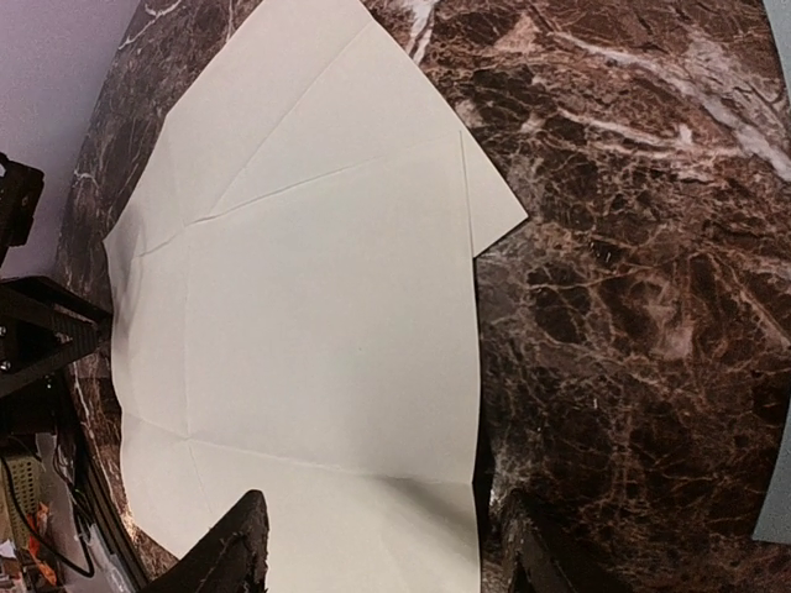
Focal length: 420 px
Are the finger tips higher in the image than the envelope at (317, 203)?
no
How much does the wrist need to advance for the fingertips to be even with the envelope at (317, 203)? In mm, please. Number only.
80
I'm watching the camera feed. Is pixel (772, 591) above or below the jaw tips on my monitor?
below
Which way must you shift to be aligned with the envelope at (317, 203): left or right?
left
